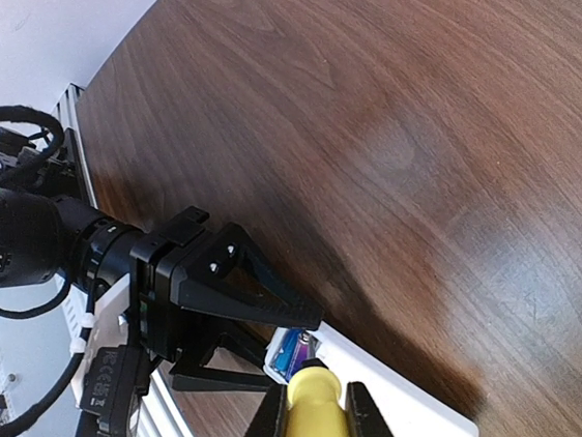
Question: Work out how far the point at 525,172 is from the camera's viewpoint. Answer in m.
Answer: 0.178 meters

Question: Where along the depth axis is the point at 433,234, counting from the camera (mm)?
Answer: 200 millimeters

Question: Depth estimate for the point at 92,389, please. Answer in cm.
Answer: 12.2 centimeters

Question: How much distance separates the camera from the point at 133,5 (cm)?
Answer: 43.0 centimeters

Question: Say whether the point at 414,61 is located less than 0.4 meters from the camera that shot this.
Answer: yes

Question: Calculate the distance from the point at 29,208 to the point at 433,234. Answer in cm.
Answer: 23.5 centimeters

